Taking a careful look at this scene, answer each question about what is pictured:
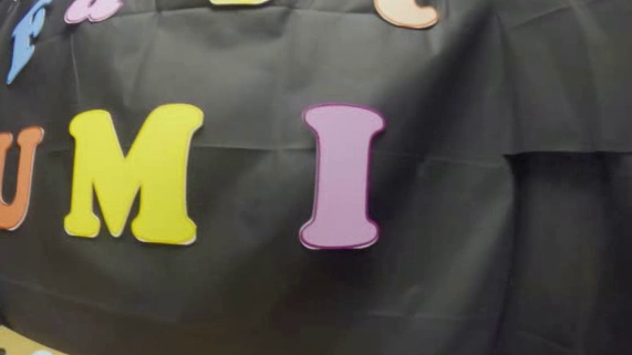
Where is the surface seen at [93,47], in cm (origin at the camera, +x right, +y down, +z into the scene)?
(-57.9, -43.8, 79.2)

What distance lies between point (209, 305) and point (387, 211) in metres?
0.467

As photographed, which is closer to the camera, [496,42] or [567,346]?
[567,346]

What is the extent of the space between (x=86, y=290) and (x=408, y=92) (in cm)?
94.0

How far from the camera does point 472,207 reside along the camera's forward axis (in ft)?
2.781

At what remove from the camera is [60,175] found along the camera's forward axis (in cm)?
75.7

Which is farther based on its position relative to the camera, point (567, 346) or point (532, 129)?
point (532, 129)

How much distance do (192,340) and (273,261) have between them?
0.291 meters

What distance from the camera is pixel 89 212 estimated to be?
0.727 m

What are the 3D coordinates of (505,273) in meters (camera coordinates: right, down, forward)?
(0.508, 0.264, 0.844)

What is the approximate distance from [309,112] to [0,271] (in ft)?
3.170

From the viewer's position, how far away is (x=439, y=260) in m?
0.818

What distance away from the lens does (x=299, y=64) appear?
0.827 meters

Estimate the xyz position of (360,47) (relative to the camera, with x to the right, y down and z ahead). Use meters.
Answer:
(0.107, -0.373, 0.850)

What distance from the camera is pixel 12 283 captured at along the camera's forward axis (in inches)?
27.46

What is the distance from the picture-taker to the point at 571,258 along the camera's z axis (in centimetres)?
66.5

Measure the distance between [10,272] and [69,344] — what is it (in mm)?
287

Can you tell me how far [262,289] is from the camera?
74.7 centimetres

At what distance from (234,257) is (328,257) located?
20.5cm

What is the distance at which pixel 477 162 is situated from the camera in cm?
86.5
